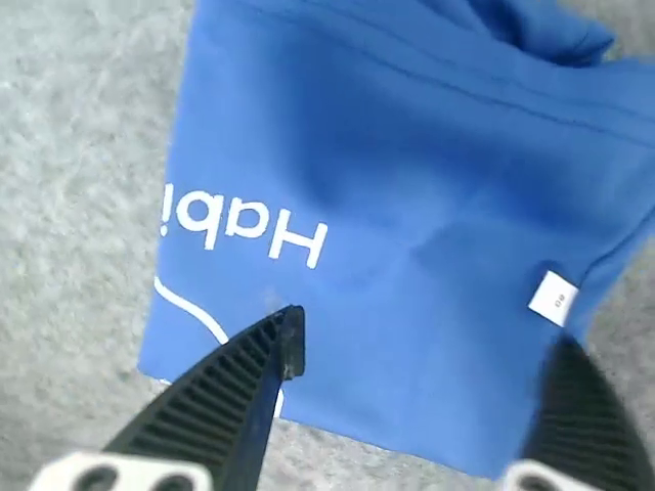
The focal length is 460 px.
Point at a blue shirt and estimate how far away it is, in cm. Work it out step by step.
Location: (409, 185)
Endpoints: (166, 180), (630, 256)
Apparent size = √((630 − 166)² + (256 − 180)²) = 470 px
True size ≈ 17.3 cm
Distance = focal length × true size / apparent size = 460 × 17.3 / 470 = 16.9 cm
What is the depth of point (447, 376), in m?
0.193
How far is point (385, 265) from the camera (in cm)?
17.7
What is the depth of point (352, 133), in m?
0.160
